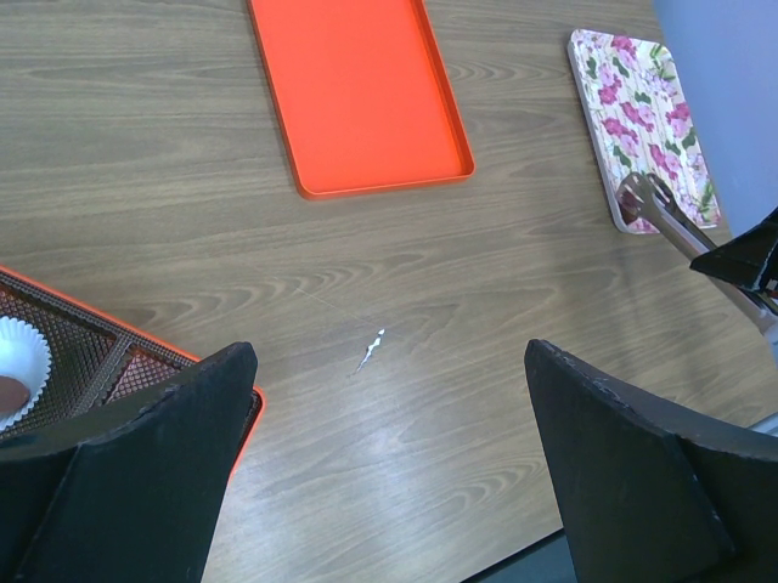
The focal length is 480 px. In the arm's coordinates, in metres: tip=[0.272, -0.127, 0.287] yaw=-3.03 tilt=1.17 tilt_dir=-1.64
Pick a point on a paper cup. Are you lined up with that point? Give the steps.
Paper cup: at (26, 355)
Where the gripper would land if lowered vertically: (261, 394)
Offset right in the image: about -0.161 m
Offset up in the image: about 0.021 m
Image right, in the arm's axes = (cos(yaw), sin(yaw)) = (cos(-3.03), sin(-3.03)) = (-0.994, -0.111)
Image up, in the arm's axes = (-sin(yaw), cos(yaw)) = (0.111, -0.994)
Move = offset right * image right + offset up * image up = -0.161 * (-0.994, -0.111) + 0.021 * (0.111, -0.994) = (0.162, -0.003) m
Goal = tip + move = (0.272, -0.127) + (0.162, -0.003) = (0.434, -0.130) m
Distance to move = sqrt(0.162^2 + (-0.003)^2) = 0.162 m
Lined up (within 0.02 m)? 0.162 >= 0.02, so no
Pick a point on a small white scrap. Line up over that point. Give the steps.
Small white scrap: at (377, 343)
Where the gripper would land if lowered vertically: (261, 394)
Offset right in the image: about 0.104 m
Offset up in the image: about 0.050 m
Image right, in the arm's axes = (cos(yaw), sin(yaw)) = (cos(-3.03), sin(-3.03)) = (-0.994, -0.111)
Image up, in the arm's axes = (-sin(yaw), cos(yaw)) = (0.111, -0.994)
Move = offset right * image right + offset up * image up = 0.104 * (-0.994, -0.111) + 0.050 * (0.111, -0.994) = (-0.098, -0.061) m
Goal = tip + move = (0.272, -0.127) + (-0.098, -0.061) = (0.174, -0.188) m
Distance to move = sqrt((-0.098)^2 + (-0.061)^2) = 0.115 m
Lined up to begin with (within 0.02 m)? 0.115 >= 0.02, so no
